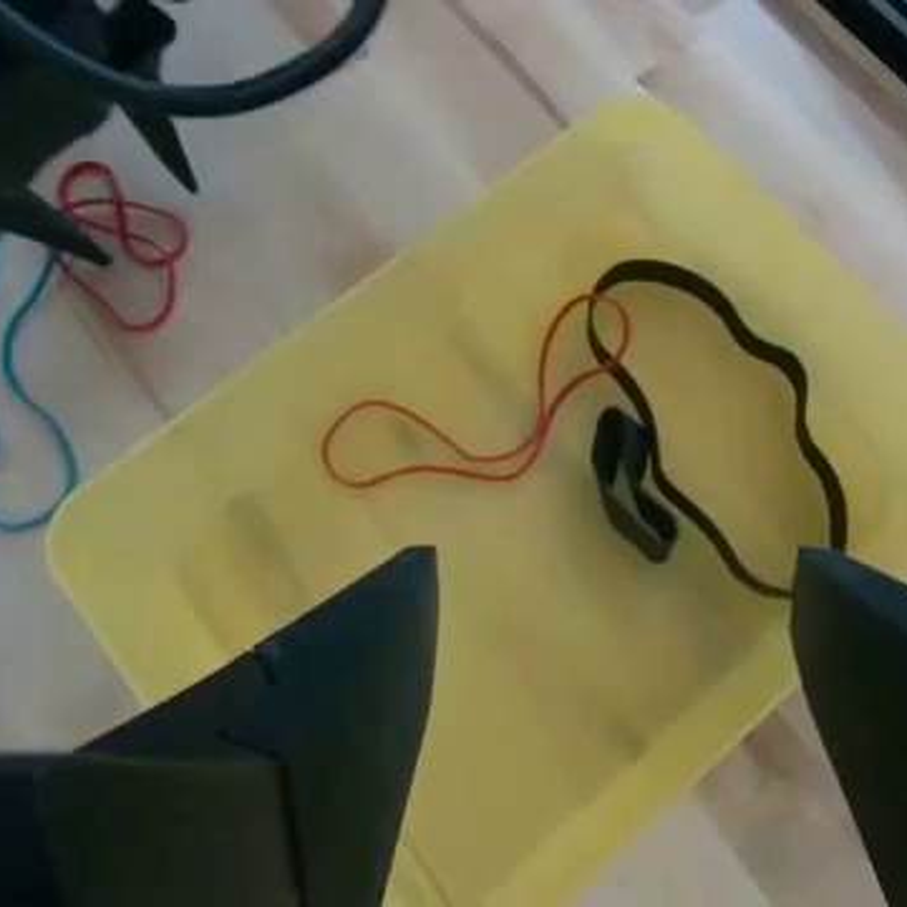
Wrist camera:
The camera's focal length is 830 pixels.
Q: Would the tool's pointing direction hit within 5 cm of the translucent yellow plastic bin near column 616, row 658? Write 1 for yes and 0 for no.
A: 0
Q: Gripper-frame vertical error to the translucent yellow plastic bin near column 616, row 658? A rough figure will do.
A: Down by 5 in.
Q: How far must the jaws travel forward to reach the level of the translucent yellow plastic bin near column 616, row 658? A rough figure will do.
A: Around 6 in.
